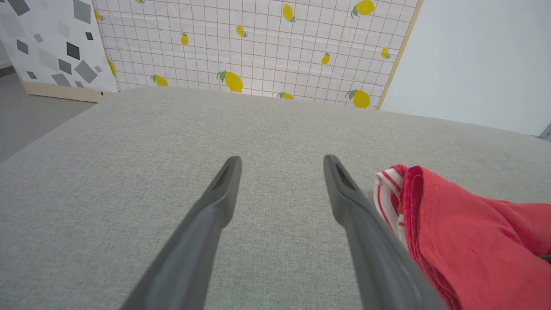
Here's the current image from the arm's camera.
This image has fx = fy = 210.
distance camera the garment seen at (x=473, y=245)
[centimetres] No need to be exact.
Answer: 17 cm.
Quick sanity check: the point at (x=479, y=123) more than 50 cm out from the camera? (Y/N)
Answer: Y.
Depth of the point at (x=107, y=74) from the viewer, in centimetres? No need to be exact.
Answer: 97 cm.
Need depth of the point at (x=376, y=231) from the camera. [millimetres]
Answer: 65 mm.
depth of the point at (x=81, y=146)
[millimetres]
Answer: 271 mm.
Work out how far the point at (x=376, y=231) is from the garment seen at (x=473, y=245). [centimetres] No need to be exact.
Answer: 18 cm.
